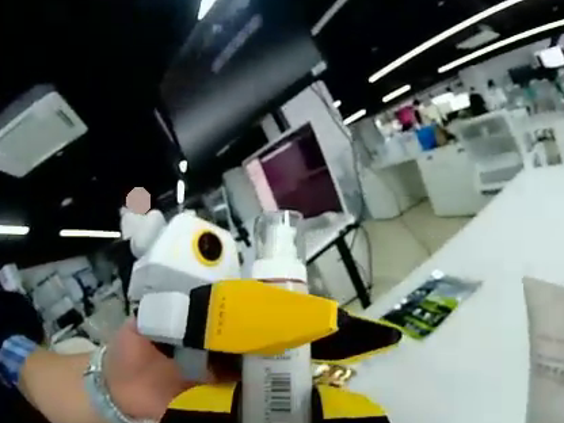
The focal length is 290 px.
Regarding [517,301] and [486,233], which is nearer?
[517,301]

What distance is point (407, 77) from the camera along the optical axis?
4462 mm

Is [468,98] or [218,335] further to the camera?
[468,98]

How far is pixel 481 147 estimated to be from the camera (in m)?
1.619

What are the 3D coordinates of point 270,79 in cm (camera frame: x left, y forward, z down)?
(2.4, 56.7, -28.4)

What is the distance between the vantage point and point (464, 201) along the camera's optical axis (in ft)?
7.887

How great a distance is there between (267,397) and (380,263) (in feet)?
8.639

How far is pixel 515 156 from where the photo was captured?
4.546 feet

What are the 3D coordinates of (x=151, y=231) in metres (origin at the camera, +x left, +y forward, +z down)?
(0.099, 0.202, 0.013)

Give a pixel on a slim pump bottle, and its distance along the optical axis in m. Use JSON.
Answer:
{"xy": [275, 392], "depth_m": 0.093}

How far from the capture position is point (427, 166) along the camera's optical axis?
2669 millimetres

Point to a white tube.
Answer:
(560, 368)

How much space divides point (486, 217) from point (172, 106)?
100.3 centimetres

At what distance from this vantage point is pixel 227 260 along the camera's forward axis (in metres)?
0.205

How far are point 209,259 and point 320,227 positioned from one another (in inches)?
19.54

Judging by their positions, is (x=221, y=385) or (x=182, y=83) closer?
(x=221, y=385)

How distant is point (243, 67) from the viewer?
0.605 metres

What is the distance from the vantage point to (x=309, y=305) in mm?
84

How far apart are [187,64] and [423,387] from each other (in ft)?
3.029
